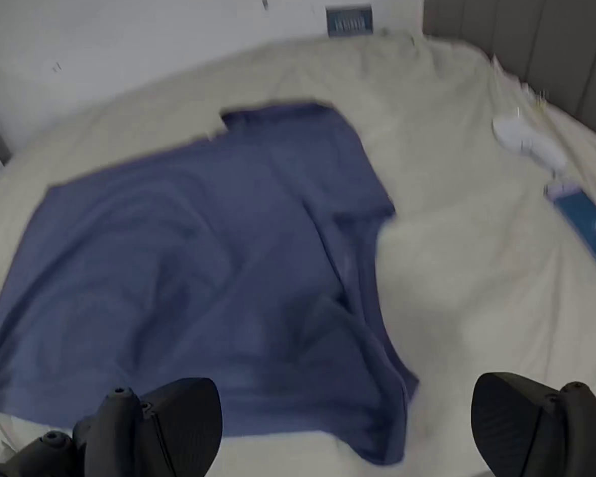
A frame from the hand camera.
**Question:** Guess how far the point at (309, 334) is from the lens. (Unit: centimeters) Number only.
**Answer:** 20.7

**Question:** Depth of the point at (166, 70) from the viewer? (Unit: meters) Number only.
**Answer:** 1.001

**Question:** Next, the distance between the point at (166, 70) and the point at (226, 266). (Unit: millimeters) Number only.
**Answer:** 1135

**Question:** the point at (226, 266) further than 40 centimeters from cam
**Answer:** no

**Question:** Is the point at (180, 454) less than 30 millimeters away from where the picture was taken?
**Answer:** no

